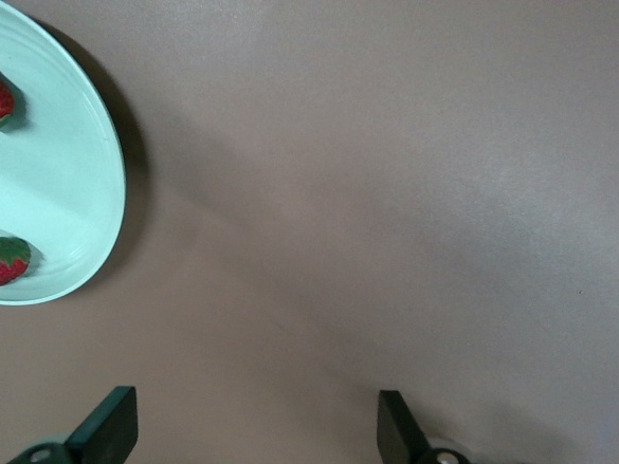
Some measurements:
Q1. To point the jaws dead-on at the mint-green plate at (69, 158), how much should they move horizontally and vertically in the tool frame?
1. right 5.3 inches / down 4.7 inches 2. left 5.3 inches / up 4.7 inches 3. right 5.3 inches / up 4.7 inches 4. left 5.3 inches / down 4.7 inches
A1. 2

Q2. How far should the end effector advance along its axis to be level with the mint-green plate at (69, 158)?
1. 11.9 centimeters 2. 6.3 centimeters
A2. 1

